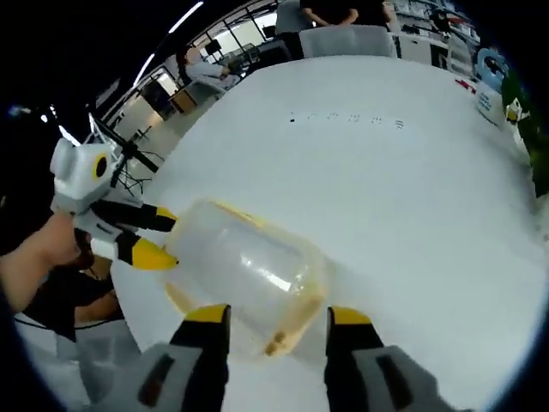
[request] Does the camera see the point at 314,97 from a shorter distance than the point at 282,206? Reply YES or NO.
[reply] NO
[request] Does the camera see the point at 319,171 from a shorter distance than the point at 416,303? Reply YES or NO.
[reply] NO
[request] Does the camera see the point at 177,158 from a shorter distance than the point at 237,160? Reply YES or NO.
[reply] NO
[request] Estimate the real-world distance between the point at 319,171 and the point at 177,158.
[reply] approx. 471mm
